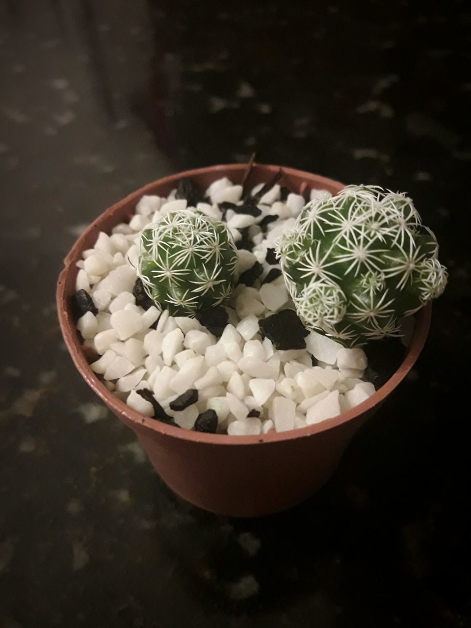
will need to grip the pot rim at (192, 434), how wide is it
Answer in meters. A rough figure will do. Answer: Around 0.06 meters
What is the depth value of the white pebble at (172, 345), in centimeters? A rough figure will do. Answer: Around 15 centimeters
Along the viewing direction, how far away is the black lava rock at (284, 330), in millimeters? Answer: Around 147 millimeters
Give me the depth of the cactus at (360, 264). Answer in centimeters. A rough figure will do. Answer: Around 13 centimeters
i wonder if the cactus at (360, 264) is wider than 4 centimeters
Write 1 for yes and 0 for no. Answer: 0
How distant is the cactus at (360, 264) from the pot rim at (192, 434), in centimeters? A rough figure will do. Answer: Around 4 centimeters
